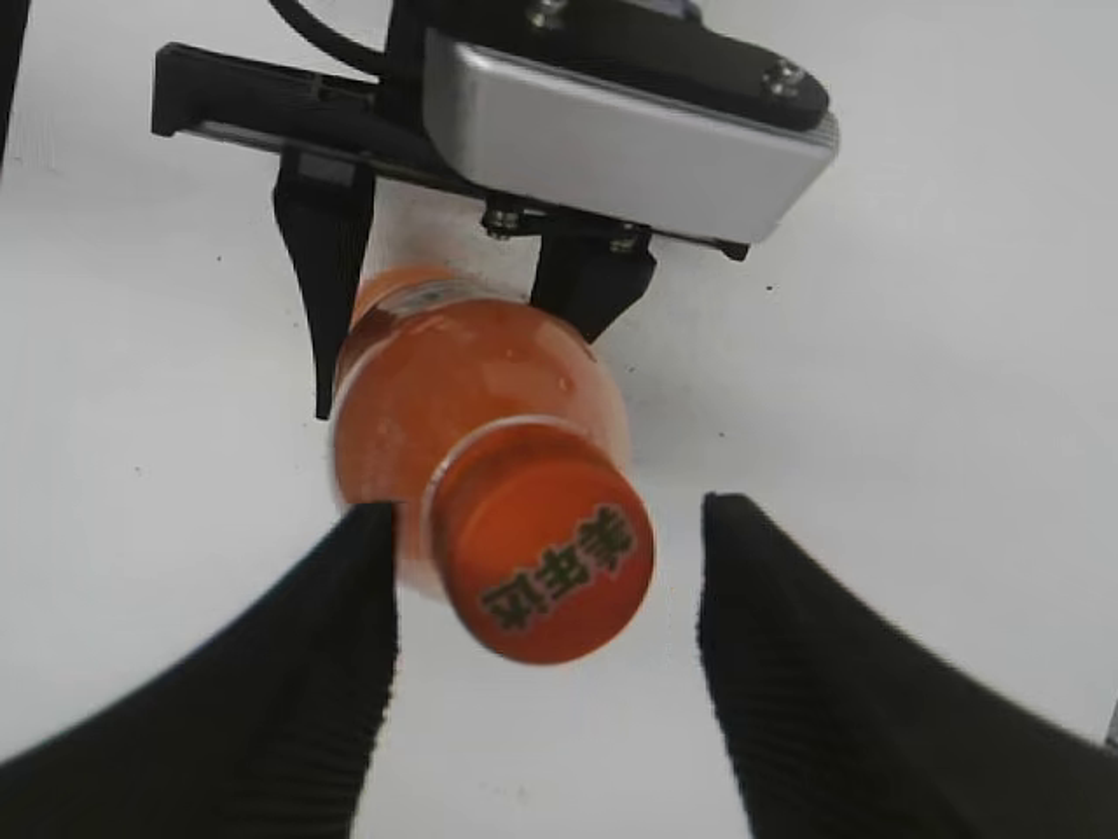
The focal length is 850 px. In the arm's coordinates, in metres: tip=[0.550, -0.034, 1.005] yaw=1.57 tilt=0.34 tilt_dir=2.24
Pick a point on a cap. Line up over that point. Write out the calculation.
Cap: pixel (542, 560)
Spot straight below the gripper: (554, 567)
Offset right in the image: about -0.004 m
Offset up in the image: about 0.005 m
Image right, in the arm's axes = (cos(yaw), sin(yaw)) = (cos(1.57), sin(1.57)) = (0.001, 1.000)
Image up, in the arm's axes = (-sin(yaw), cos(yaw)) = (-1.000, 0.001)
Move = offset right * image right + offset up * image up = -0.004 * (0.001, 1.000) + 0.005 * (-1.000, 0.001) = (-0.005, -0.004) m
Goal = tip + move = (0.550, -0.034) + (-0.005, -0.004) = (0.545, -0.038) m
Length of the move = sqrt((-0.005)^2 + (-0.004)^2) = 0.006 m
Lined up to begin with (within 0.02 m)? 0.006 < 0.02, so yes
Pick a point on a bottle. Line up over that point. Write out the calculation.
Bottle: pixel (474, 394)
Spot straight below the gripper: (554, 567)
Offset right in the image: about -0.006 m
Offset up in the image: about 0.020 m
Image right, in the arm's axes = (cos(yaw), sin(yaw)) = (cos(1.57), sin(1.57)) = (0.001, 1.000)
Image up, in the arm's axes = (-sin(yaw), cos(yaw)) = (-1.000, 0.001)
Move = offset right * image right + offset up * image up = -0.006 * (0.001, 1.000) + 0.020 * (-1.000, 0.001) = (-0.020, -0.006) m
Goal = tip + move = (0.550, -0.034) + (-0.020, -0.006) = (0.530, -0.040) m
Length of the move = sqrt((-0.020)^2 + (-0.006)^2) = 0.021 m
Lined up to begin with (within 0.02 m)? 0.021 >= 0.02, so no
